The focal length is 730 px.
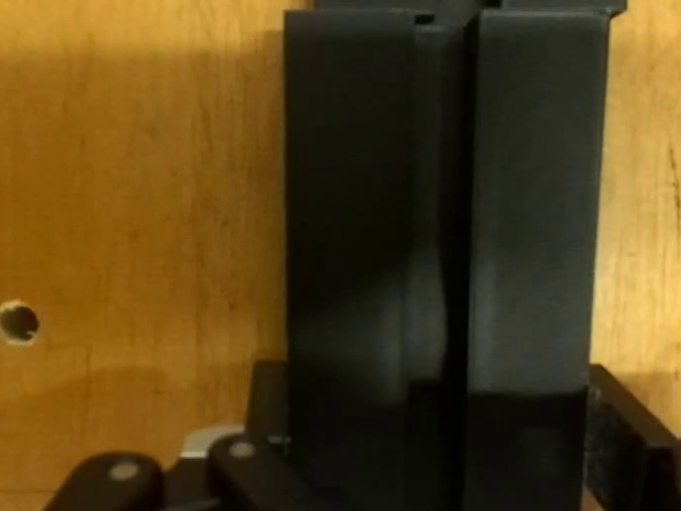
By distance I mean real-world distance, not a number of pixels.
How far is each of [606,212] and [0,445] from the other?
15.2 centimetres

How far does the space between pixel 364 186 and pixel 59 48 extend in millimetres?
78

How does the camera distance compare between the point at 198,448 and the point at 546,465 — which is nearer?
the point at 198,448

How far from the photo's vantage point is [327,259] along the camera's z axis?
0.145 metres

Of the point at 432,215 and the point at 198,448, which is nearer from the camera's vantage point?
the point at 198,448

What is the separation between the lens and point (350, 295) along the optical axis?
5.76 inches

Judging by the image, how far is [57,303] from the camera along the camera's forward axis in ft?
0.549

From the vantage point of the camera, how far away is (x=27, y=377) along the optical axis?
0.168m

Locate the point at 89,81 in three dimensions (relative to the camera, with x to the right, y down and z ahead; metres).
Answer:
(-0.057, -0.039, 0.165)

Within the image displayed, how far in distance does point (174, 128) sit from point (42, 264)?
0.145ft

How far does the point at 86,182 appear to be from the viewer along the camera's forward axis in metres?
0.166

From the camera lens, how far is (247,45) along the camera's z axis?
0.166 metres

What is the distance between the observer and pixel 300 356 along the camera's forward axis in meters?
0.147

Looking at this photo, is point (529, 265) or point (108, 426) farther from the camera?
point (108, 426)

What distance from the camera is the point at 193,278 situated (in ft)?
0.553

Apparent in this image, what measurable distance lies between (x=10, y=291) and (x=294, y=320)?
7.1cm

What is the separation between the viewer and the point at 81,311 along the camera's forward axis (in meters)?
0.168

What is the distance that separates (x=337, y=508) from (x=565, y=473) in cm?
7.7

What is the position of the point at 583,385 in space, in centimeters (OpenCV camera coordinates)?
(5.0, 2.7, 15.3)

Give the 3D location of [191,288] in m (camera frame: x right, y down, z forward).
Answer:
(-0.035, 0.008, 0.169)
